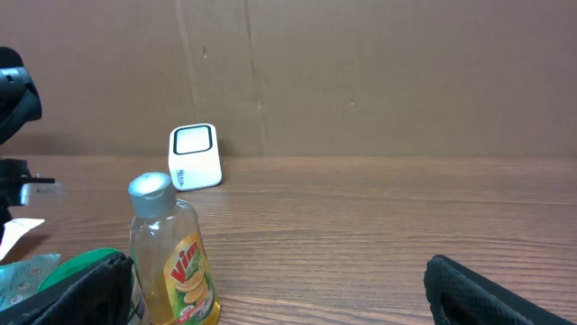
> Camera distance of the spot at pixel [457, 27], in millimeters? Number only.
493
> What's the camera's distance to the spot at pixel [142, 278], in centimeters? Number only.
23.5
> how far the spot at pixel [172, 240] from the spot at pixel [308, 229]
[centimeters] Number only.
22.1
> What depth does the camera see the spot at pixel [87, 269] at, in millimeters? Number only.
76
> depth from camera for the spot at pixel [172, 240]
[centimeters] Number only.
22.7
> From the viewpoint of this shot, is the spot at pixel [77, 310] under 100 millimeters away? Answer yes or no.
yes
